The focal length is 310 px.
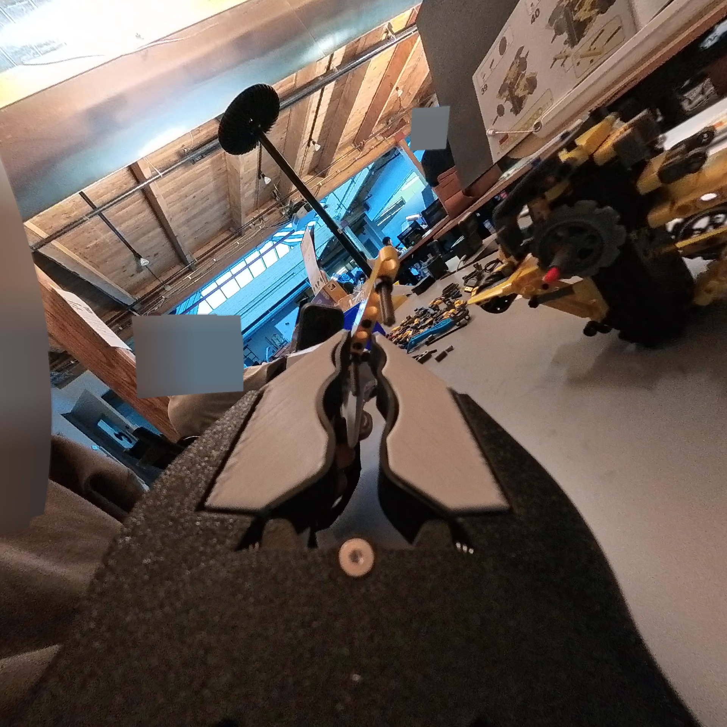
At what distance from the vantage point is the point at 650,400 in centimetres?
15.8

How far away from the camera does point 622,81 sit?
0.31 meters

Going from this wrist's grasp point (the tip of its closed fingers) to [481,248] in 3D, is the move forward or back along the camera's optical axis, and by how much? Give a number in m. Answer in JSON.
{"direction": "forward", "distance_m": 0.621}

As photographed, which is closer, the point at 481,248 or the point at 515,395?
the point at 515,395

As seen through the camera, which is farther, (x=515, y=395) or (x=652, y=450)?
(x=515, y=395)

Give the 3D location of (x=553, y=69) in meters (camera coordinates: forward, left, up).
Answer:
(0.346, -0.216, 0.333)

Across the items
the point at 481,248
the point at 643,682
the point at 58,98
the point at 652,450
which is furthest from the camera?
the point at 58,98

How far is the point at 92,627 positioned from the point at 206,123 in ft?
15.56

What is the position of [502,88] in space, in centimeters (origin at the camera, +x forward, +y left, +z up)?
(41.2, -18.8, 37.1)

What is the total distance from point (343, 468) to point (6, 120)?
9.510ft

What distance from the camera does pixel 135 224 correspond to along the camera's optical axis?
13.613 feet

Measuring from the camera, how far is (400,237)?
13.628 ft

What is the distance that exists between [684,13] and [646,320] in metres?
0.29

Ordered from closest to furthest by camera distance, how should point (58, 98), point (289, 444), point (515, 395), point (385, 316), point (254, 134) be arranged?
point (289, 444), point (385, 316), point (515, 395), point (254, 134), point (58, 98)

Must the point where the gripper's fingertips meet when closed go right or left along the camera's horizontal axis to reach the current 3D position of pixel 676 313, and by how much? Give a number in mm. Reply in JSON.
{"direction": "right", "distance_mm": 179}

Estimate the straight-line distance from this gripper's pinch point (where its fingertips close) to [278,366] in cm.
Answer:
9.2

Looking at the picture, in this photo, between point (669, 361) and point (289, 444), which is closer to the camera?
point (289, 444)

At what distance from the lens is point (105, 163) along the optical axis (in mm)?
1985

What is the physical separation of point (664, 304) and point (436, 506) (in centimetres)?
19.7

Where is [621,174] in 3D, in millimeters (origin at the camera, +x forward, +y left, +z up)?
(153, -130, 95)

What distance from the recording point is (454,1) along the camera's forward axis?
0.43m

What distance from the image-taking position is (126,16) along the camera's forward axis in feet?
5.19

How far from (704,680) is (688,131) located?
2.054 ft

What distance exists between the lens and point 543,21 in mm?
339

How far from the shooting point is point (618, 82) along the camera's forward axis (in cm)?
31.1

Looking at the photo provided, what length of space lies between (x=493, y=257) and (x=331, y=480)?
66.4 centimetres

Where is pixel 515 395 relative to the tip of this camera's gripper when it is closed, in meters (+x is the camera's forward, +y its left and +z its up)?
(0.085, -0.118, -0.040)
